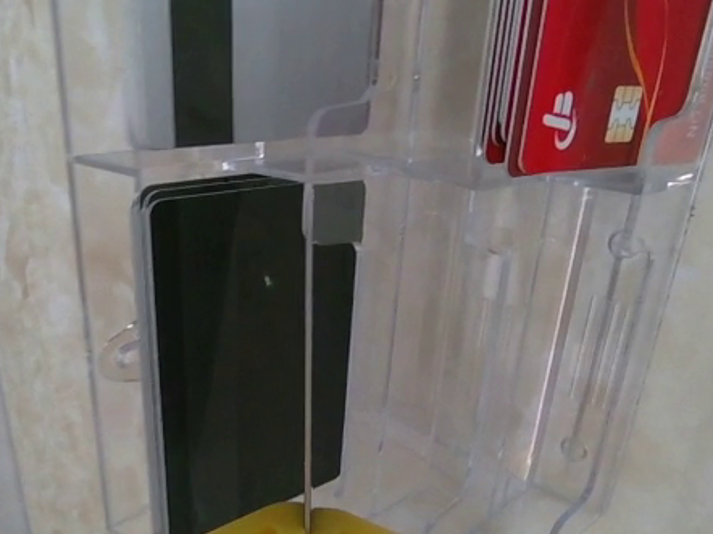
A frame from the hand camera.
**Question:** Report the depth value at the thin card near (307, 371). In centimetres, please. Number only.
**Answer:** 14.4

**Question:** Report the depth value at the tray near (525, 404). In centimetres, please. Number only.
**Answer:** 19.1

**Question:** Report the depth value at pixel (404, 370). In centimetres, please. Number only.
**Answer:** 21.4

